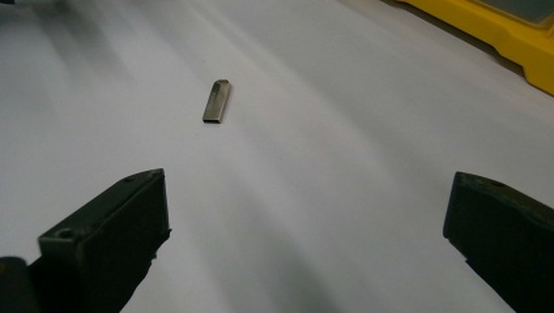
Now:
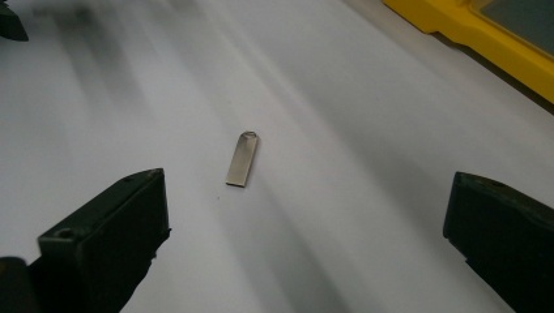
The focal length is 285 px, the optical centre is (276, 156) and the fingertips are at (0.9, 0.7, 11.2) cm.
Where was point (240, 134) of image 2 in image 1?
[214, 82]
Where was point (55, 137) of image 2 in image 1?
[39, 103]
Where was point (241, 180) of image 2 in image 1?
[216, 116]
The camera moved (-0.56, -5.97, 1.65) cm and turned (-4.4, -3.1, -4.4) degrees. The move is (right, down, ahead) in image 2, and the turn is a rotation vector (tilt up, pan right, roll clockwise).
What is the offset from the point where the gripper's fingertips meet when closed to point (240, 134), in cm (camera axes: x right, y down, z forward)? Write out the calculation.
In image 1: (214, 82)
Lens distortion: small
With the camera's turn undone = (214, 82) rotated by (4.4, 3.1, 4.4) degrees = (235, 55)
Disparity in y = 55 - 134 = -79 px
Pixels from centre = 55 - 156 = -101 px
Depth = (focal length * move down - pixels from centre * move ahead) / disparity = (285 * (-5.97) - (-101) * 1.65) / (-79) = (-1701.45 - (-166.65)) / (-79) = -1534.8 / (-79) = 19.4 cm
Right of the camera = (x - centre x) * depth / focal length = (240 - 276) * 19.4 / 285 = -2.5 cm
Down from the camera = (y - centre y) * depth / focal length = (134 - 156) * 19.4 / 285 = -1.5 cm
Offset = (right, down, depth) - fingertips = (-2.5, -1.5, 19.4) - (0.9, 0.7, 11.2) = (-3.4, -2.2, 8.2) cm
Would closing now pinch that exact spot? no
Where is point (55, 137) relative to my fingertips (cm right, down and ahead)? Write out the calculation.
In image 1: (39, 103)
Lens distortion: small
With the camera's turn undone = (39, 103) rotated by (4.4, 3.1, 4.4) degrees = (65, 66)
Disparity in y = 66 - 137 = -71 px
Pixels from centre = 66 - 156 = -90 px
Depth = (focal length * move down - pixels from centre * move ahead) / disparity = (285 * (-5.97) - (-90) * 1.65) / (-71) = (-1701.45 - (-148.5)) / (-71) = -1552.95 / (-71) = 21.9 cm
Right of the camera ≈ -17.2 cm
Down from the camera ≈ -1.4 cm
Offset = (right, down, depth) - fingertips = (-17.2, -1.4, 21.9) - (0.9, 0.7, 11.2) = (-18.1, -2.1, 10.7) cm
Would closing now pinch that exact spot? no
